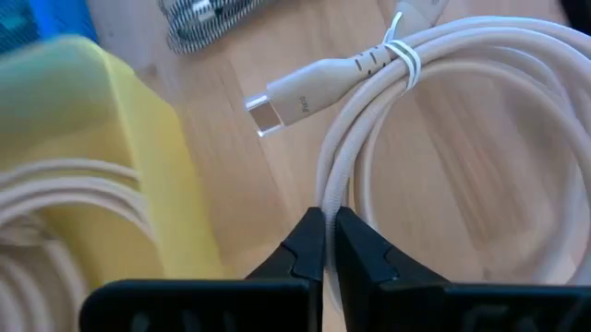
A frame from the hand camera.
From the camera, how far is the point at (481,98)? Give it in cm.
17
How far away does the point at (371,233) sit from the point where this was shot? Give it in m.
0.08
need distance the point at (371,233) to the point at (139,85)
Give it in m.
0.13
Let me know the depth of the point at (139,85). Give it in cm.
14
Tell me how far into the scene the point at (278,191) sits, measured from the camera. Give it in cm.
18
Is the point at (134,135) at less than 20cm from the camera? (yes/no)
yes
